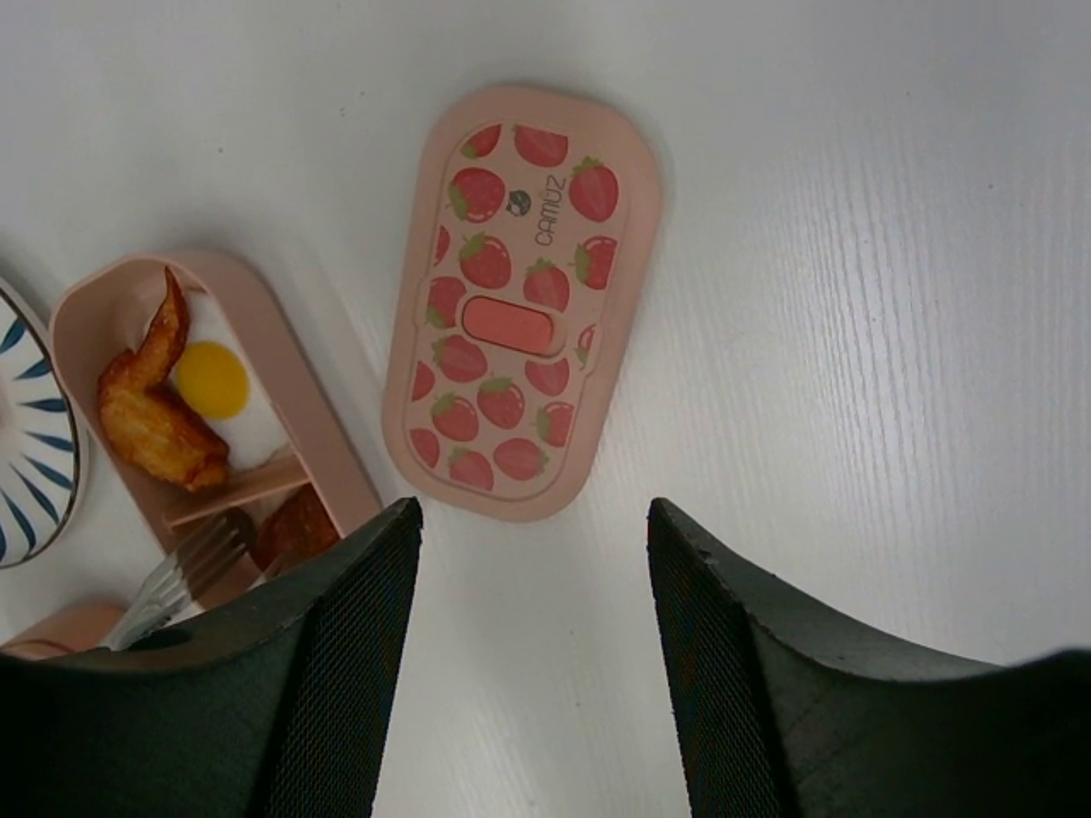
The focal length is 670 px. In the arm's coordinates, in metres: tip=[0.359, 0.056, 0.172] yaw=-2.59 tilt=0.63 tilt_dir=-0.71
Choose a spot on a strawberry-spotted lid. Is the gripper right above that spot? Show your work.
Strawberry-spotted lid: pixel (536, 212)
Spot straight below the gripper: (608, 371)
Error right in the picture ≈ -0.032 m
Error up in the picture ≈ 0.067 m
Picture right, in the arm's axes = (cos(yaw), sin(yaw)) = (cos(-2.59), sin(-2.59)) = (-0.852, -0.524)
Picture up, in the arm's axes = (-sin(yaw), cos(yaw)) = (0.524, -0.852)
Move = error right × picture right + error up × picture up = -0.032 × (-0.852, -0.524) + 0.067 × (0.524, -0.852) = (0.062, -0.040) m
Goal = tip + move = (0.359, 0.056) + (0.062, -0.040) = (0.421, 0.016) m
Length of the move = √(0.062² + (-0.040)²) = 0.074 m
Lined up (within 0.02 m)? 0.074 ≥ 0.02, so no
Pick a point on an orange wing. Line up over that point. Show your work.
Orange wing: pixel (149, 426)
Spot straight below the gripper: (608, 371)
Error right in the picture ≈ -0.219 m
Error up in the picture ≈ -0.035 m
Picture right, in the arm's axes = (cos(yaw), sin(yaw)) = (cos(-2.59), sin(-2.59)) = (-0.852, -0.524)
Picture up, in the arm's axes = (-sin(yaw), cos(yaw)) = (0.524, -0.852)
Move = error right × picture right + error up × picture up = -0.219 × (-0.852, -0.524) + (-0.035) × (0.524, -0.852) = (0.168, 0.145) m
Goal = tip + move = (0.359, 0.056) + (0.168, 0.145) = (0.527, 0.201) m
Length of the move = √(0.168² + 0.145²) = 0.222 m
Lined up before moving (within 0.02 m)? 0.222 ≥ 0.02, so no
